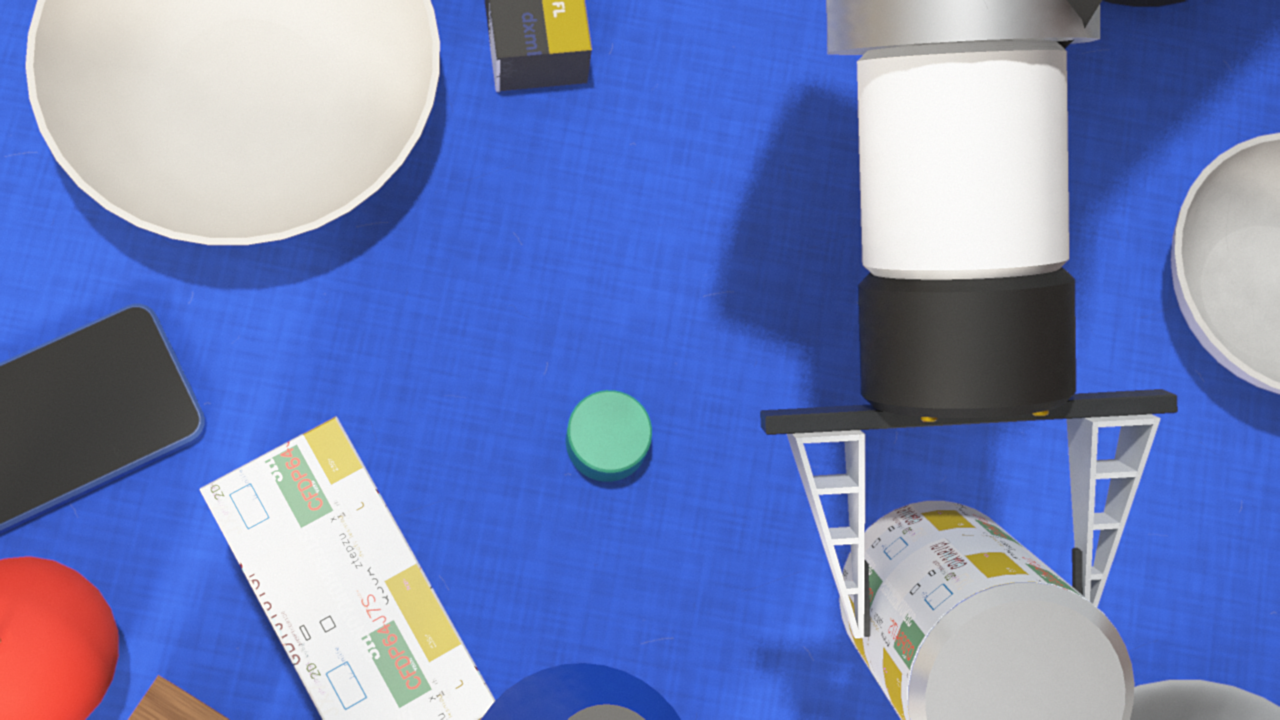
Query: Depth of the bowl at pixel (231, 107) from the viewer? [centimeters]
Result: Approximately 80.2cm
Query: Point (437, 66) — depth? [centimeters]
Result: Approximately 77.2cm
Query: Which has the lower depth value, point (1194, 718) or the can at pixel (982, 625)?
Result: The can at pixel (982, 625)
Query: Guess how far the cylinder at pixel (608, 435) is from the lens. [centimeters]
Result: Approximately 75.7cm
